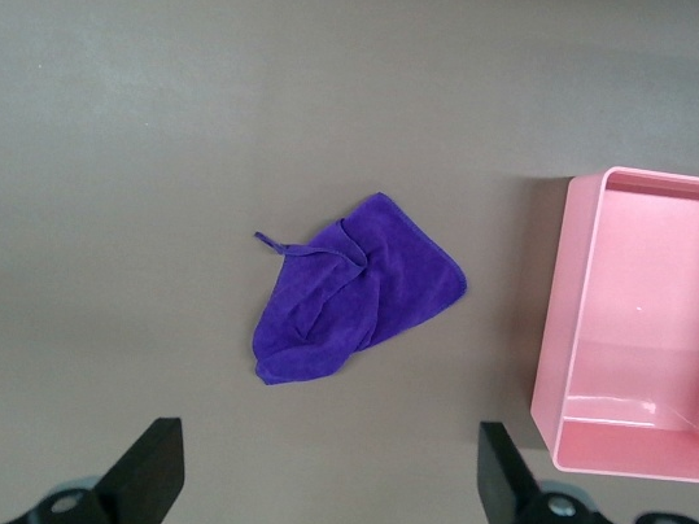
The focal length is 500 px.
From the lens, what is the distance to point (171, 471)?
0.480ft

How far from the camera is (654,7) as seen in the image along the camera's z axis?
53.8 cm

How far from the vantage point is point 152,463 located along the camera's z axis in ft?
0.43

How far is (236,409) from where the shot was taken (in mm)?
628

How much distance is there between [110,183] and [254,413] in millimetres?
321

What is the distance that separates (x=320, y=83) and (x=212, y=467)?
19.16 inches

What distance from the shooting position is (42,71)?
0.56 m

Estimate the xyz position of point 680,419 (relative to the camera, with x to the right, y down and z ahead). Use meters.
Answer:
(0.419, 0.200, 0.619)

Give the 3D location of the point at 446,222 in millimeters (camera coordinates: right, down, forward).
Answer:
(114, -46, 584)

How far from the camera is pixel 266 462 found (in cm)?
64.0

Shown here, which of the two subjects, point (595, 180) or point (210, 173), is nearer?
point (595, 180)

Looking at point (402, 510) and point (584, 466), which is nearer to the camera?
point (584, 466)

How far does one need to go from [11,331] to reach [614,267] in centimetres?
72.6

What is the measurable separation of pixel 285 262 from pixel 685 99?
500 mm

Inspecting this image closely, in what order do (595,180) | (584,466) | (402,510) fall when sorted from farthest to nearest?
(402,510), (584,466), (595,180)

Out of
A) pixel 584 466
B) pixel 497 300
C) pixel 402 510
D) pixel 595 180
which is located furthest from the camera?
pixel 402 510

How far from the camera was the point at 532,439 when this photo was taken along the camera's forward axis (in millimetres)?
629

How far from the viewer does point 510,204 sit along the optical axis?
57.9 centimetres

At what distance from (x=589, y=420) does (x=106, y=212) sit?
63.5cm

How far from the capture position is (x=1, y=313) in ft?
2.00

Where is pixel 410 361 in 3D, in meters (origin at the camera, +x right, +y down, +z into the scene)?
(0.075, 0.121, 0.615)

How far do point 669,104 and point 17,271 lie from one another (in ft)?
2.58
